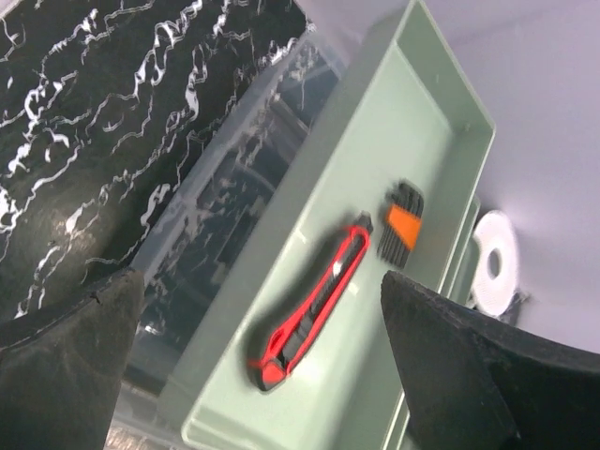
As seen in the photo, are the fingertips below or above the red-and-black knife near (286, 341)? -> above
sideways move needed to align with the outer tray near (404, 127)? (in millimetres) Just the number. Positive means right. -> 134
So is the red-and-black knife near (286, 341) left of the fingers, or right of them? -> right
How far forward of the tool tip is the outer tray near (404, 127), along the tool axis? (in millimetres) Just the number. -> 239
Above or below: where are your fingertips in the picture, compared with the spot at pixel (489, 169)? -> below
